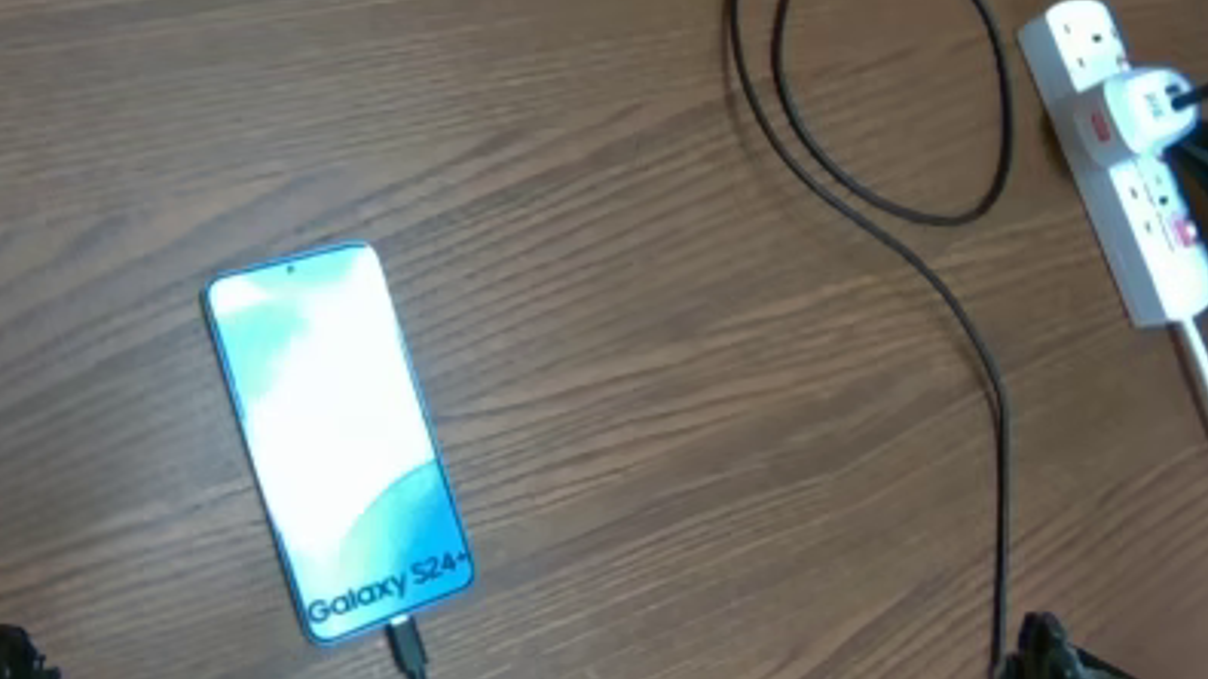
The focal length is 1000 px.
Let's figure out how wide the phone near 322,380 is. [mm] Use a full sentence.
The real-world width of the phone near 322,380 is close to 76 millimeters.
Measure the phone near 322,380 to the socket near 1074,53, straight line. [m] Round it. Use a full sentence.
The phone near 322,380 and the socket near 1074,53 are 0.49 meters apart.
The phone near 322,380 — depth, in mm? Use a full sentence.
Along the camera's viewing axis, the phone near 322,380 is 420 millimeters out.
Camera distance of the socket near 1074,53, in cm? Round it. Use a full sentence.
The z-distance from the camera to the socket near 1074,53 is 60 centimeters.
